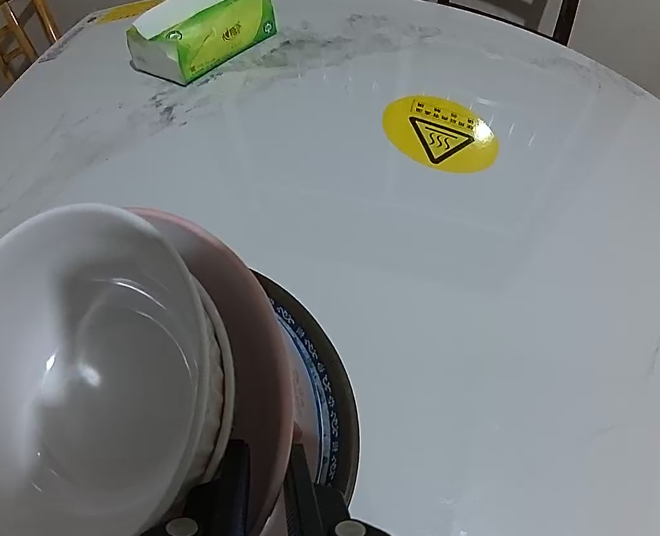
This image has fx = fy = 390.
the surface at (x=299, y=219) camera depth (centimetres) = 25.5
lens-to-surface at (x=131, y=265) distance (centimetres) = 12.2
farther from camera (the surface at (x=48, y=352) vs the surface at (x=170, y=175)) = surface at (x=170, y=175)
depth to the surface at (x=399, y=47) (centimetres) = 37.7
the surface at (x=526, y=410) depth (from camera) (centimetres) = 19.7
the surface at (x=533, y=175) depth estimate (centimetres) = 28.7
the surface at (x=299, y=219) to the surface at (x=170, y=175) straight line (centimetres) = 11.2
